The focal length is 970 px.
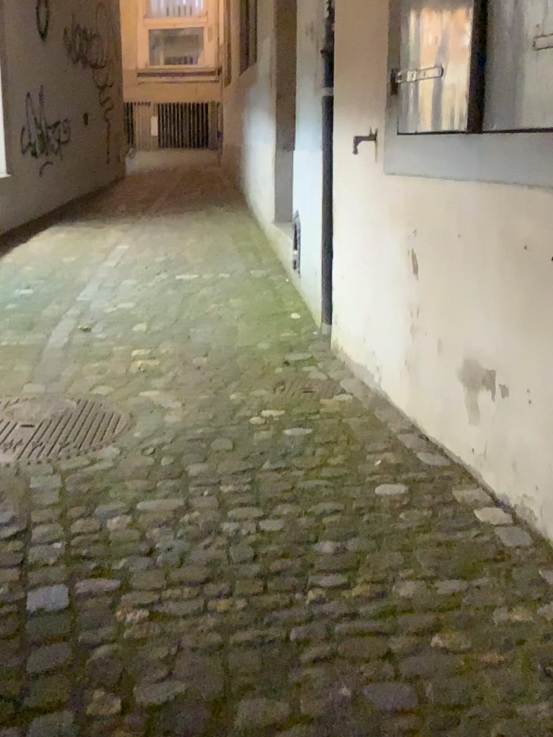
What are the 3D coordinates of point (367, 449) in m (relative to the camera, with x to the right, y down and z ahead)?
(0.29, 0.25, 3.10)

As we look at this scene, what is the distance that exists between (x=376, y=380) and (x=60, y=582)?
1673 millimetres

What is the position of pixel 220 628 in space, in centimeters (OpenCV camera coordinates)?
(-12, 56, 214)

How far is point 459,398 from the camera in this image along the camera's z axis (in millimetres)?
2946

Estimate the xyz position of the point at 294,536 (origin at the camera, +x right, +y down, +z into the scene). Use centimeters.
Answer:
(4, 43, 254)

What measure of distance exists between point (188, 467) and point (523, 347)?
106cm

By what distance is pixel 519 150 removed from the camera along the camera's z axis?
2.44 meters

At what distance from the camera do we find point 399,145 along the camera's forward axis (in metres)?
3.20

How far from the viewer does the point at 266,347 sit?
13.6ft

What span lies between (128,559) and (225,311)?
2.39 m

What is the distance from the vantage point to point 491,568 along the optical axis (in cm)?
237

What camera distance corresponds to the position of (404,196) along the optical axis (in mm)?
3252

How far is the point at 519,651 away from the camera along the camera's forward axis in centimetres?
205

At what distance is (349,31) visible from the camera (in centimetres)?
373

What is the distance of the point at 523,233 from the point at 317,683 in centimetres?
121

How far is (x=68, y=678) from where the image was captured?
6.46 feet

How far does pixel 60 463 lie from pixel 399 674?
140 cm

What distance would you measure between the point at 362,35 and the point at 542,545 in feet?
6.60
